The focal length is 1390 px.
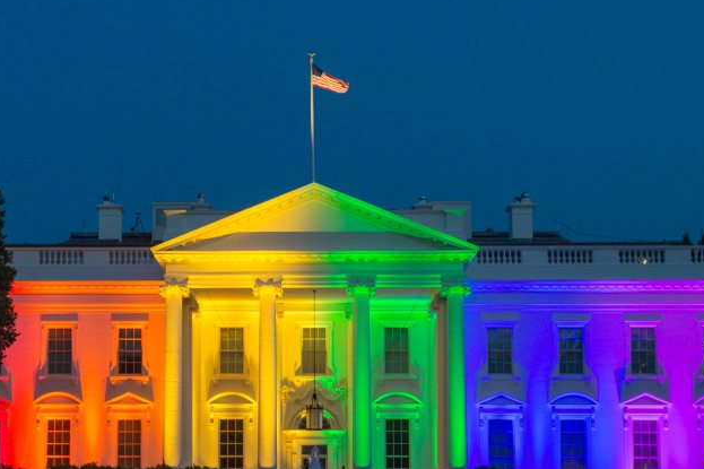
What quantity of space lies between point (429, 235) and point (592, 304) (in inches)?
320

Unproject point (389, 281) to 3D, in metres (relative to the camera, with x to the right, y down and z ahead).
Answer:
(1.26, 1.61, 47.11)

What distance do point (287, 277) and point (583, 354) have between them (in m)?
11.6

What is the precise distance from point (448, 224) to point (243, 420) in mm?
10133

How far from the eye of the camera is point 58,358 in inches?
1991

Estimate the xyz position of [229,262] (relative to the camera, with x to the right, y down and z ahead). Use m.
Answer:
(-4.13, 0.96, 47.00)

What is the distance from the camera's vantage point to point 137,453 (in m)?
50.0

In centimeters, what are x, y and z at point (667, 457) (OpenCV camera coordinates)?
(1134, 801, 5025)

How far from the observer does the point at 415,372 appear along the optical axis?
161 feet

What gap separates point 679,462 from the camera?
50.2m

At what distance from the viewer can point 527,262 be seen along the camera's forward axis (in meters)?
51.6

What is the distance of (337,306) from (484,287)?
5738 millimetres

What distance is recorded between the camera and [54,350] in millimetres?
50586

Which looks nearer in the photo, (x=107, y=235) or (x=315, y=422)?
(x=315, y=422)

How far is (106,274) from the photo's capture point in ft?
167

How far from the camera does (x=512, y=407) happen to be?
5029 cm

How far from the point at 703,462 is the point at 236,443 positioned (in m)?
16.8

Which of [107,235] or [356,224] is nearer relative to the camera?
[356,224]

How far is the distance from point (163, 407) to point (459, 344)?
11.0 m

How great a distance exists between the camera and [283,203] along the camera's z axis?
4721cm

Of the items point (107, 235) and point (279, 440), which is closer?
point (279, 440)
